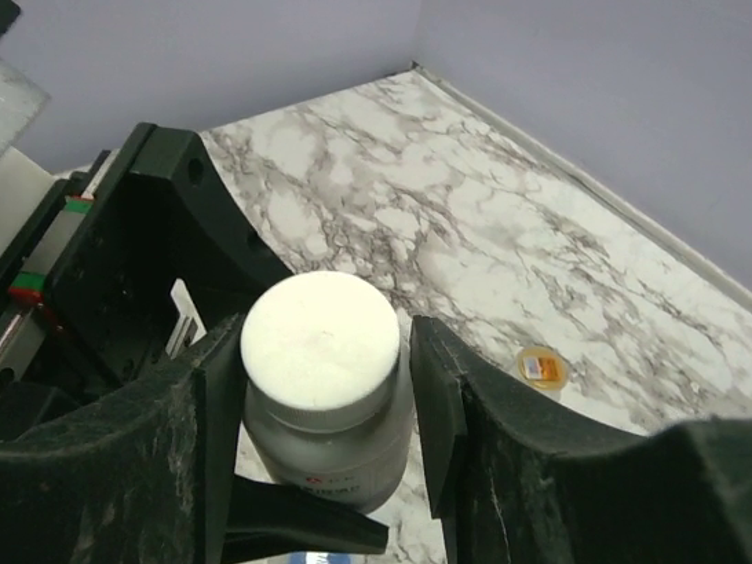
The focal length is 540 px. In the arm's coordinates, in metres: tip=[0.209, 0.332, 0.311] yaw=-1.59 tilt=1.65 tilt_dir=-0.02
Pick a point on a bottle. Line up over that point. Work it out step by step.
Bottle: at (329, 399)
Spot straight below the gripper: (330, 327)
Offset right in the picture: about 0.000 m
Offset up in the picture: about -0.028 m
Picture right, in the arm's axes = (cos(yaw), sin(yaw)) = (cos(-1.59), sin(-1.59)) = (-0.019, -1.000)
Picture up, in the arm's axes = (-sin(yaw), cos(yaw)) = (1.000, -0.019)
Move = offset right * picture right + offset up * picture up = 0.000 * (-0.019, -1.000) + (-0.028) * (1.000, -0.019) = (-0.028, 0.001) m
New position = tip + move = (0.209, 0.332) + (-0.028, 0.001) = (0.181, 0.333) m
Distance to move = sqrt((-0.028)^2 + 0.001^2) = 0.028 m
Lined up before moving (within 0.02 m)? 0.028 >= 0.02, so no
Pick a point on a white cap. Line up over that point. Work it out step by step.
White cap: at (320, 344)
Spot straight below the gripper: (330, 327)
Offset right in the picture: about -0.003 m
Offset up in the picture: about -0.015 m
Picture right, in the arm's axes = (cos(yaw), sin(yaw)) = (cos(-1.59), sin(-1.59)) = (-0.019, -1.000)
Picture up, in the arm's axes = (-sin(yaw), cos(yaw)) = (1.000, -0.019)
Move = offset right * picture right + offset up * picture up = -0.003 * (-0.019, -1.000) + (-0.015) * (1.000, -0.019) = (-0.015, 0.003) m
New position = tip + move = (0.209, 0.332) + (-0.015, 0.003) = (0.194, 0.335) m
Distance to move = sqrt((-0.015)^2 + 0.003^2) = 0.015 m
Lined up before moving (within 0.02 m)? 0.015 < 0.02, so yes
